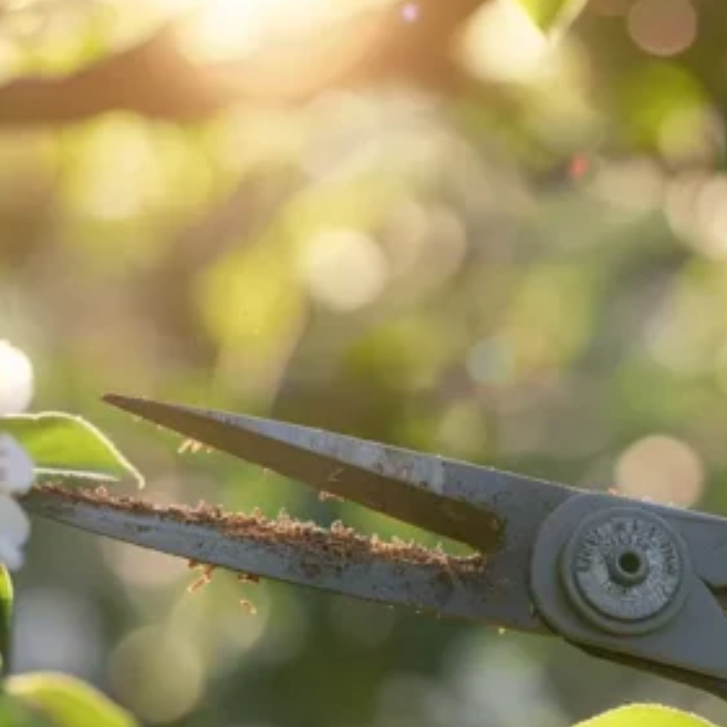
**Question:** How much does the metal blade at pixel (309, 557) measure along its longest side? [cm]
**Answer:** around 10.8cm

